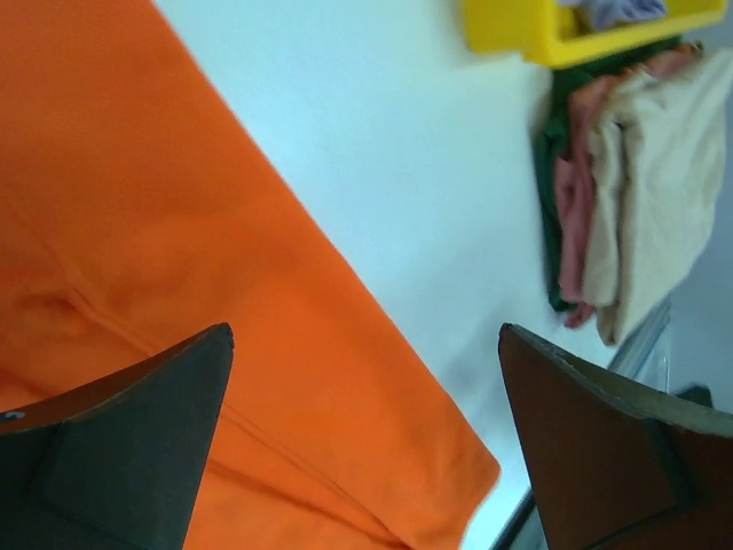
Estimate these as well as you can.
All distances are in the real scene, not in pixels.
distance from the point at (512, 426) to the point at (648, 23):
359 millimeters.
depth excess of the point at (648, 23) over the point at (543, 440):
224 millimeters.
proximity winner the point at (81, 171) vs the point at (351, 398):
The point at (81, 171).
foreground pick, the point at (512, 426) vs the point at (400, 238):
The point at (400, 238).
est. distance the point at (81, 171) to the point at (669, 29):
436 millimeters.
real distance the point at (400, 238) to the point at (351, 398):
99 millimeters.
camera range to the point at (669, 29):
360 millimeters.
